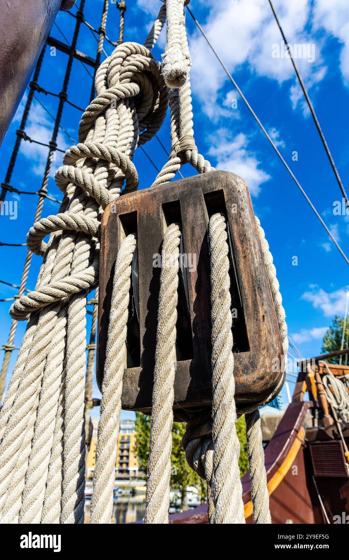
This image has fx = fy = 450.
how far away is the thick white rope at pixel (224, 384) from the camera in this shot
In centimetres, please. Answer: Looks like 54.2 centimetres.
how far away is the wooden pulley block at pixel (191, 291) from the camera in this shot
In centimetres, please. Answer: Looks like 63.9 centimetres.
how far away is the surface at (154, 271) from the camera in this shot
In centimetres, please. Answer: Looks like 68.1 centimetres.
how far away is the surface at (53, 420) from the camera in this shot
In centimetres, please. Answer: Looks like 69.3 centimetres.
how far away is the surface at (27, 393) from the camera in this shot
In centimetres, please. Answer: Looks like 70.6 centimetres.
